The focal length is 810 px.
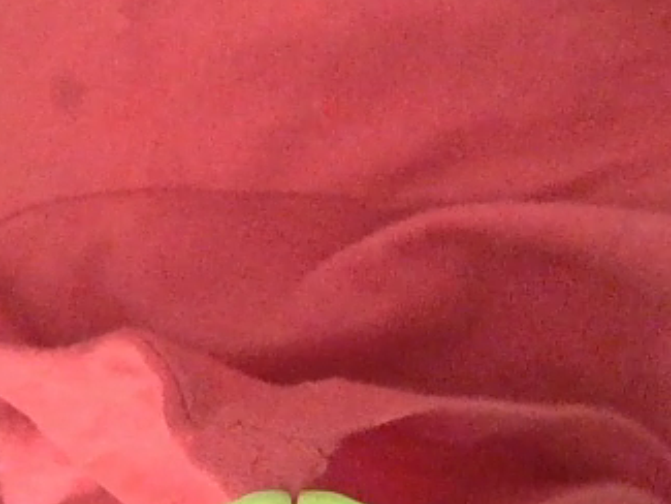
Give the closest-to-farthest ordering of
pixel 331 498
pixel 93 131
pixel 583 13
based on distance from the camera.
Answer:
pixel 331 498
pixel 583 13
pixel 93 131

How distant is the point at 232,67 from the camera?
156 millimetres

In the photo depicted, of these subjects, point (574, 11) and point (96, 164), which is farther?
point (96, 164)

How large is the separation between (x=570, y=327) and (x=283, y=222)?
57mm

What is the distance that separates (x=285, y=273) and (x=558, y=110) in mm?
59

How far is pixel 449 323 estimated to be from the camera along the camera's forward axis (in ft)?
0.496

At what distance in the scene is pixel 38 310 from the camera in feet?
0.589

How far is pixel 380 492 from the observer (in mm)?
149

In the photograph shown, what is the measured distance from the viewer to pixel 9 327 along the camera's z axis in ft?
0.585

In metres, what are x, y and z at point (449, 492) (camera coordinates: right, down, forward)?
(0.020, 0.043, 0.148)

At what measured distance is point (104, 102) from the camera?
0.167m

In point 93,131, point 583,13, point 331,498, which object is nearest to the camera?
point 331,498

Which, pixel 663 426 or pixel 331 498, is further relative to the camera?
pixel 663 426

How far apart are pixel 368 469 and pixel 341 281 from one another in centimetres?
3.5

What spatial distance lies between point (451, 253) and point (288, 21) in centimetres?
5.2

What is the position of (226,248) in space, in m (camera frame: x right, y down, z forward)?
(-0.022, -0.001, 0.165)

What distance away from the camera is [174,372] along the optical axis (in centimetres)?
13.9

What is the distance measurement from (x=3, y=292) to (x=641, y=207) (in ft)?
0.444

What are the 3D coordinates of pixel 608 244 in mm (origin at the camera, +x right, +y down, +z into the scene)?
(46, -1, 140)

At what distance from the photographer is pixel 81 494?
178 millimetres

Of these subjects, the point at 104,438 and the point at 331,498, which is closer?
the point at 331,498

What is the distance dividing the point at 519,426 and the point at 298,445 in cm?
4.0

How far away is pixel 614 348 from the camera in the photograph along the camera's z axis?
0.474 ft
